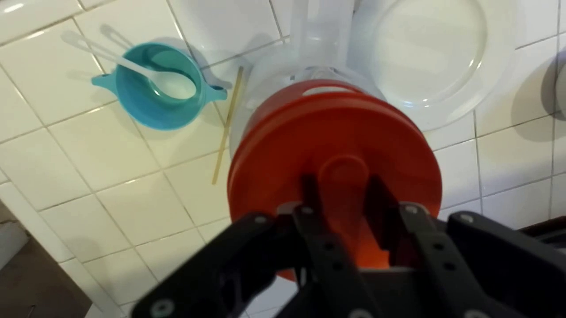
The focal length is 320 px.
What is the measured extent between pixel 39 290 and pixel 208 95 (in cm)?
216.9

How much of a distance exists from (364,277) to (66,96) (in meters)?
0.458

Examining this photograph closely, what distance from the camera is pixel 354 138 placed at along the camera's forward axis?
0.158m

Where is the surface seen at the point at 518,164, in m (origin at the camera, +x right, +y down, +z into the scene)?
(0.363, 0.008, 0.502)

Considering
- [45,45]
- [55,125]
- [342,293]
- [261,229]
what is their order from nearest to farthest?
[342,293]
[261,229]
[45,45]
[55,125]

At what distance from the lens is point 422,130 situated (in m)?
0.450

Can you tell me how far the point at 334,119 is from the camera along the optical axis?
0.507 feet

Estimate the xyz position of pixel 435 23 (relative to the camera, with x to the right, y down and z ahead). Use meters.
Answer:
(0.184, -0.166, 0.394)

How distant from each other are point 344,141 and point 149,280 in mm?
536

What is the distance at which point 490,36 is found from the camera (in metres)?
0.402

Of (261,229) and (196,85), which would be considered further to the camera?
(196,85)

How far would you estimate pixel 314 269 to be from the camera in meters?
0.088

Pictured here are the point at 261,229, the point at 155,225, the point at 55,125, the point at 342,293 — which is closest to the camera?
the point at 342,293

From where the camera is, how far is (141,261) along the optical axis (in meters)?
0.546

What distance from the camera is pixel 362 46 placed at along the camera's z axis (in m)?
0.393

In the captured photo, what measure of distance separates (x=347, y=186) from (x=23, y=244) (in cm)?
213.4

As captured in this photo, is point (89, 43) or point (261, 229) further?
point (89, 43)

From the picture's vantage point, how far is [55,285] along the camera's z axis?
1862mm

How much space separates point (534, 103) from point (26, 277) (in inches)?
93.35

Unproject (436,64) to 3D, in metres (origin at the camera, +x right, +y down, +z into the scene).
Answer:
(0.195, -0.123, 0.416)

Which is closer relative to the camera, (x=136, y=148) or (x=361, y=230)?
(x=361, y=230)

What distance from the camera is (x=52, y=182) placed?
0.470 m

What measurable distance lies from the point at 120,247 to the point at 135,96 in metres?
0.282
